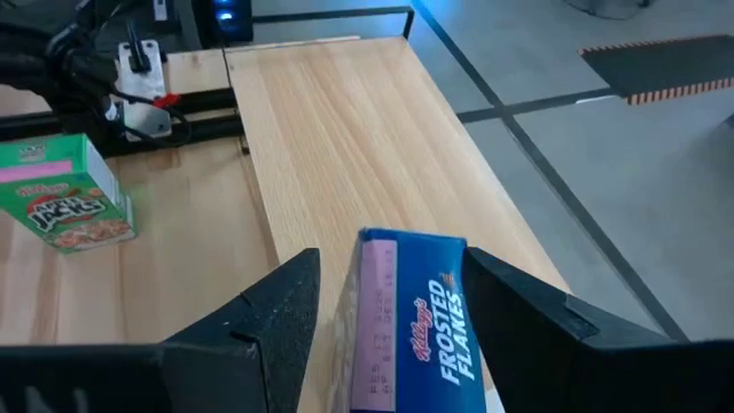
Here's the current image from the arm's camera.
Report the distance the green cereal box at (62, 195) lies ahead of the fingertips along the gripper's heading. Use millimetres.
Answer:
201 millimetres
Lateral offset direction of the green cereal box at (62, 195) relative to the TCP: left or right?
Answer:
left
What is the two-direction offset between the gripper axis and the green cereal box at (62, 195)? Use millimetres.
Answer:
left by 270 millimetres, then down by 50 millimetres
